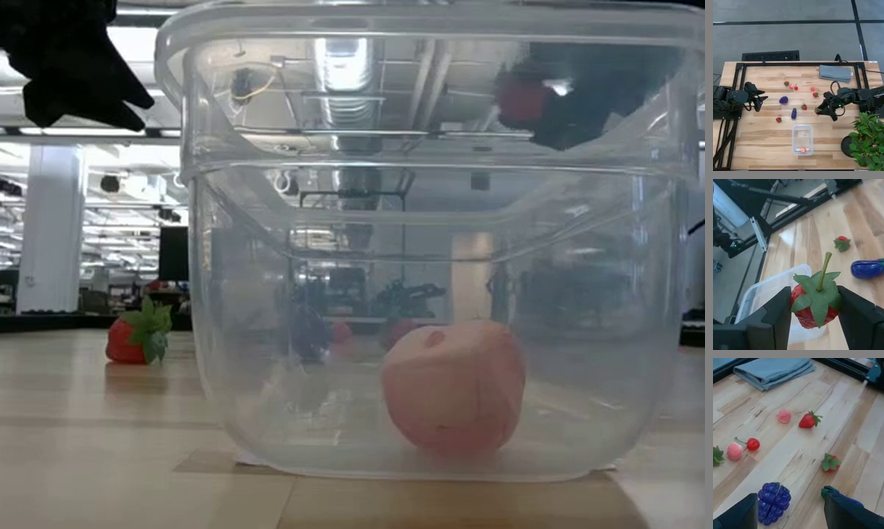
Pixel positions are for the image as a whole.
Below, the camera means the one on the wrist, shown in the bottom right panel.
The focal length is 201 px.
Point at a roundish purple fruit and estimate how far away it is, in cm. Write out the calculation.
Position in the image: (774, 502)
Edges: (773, 482), (774, 521)
Size in pixels = sqrt((774 - 773)^2 + (521 - 482)^2) = 39 px
Physical size ≈ 5.7 cm
Depth = focal length * physical size / size in pixels = 201 * 5.7 / 39 = 29.4 cm
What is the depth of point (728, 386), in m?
0.498
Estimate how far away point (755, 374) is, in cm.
50.2
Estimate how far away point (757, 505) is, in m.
0.097
